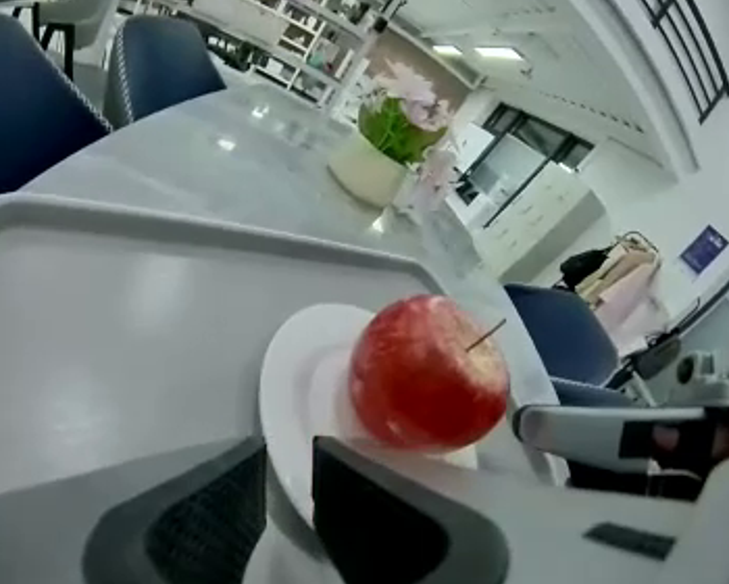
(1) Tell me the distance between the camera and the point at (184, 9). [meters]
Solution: Estimated at 1.51 m.
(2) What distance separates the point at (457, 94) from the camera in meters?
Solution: About 6.07 m from the camera.
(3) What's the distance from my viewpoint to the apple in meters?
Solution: Close to 0.14 m.
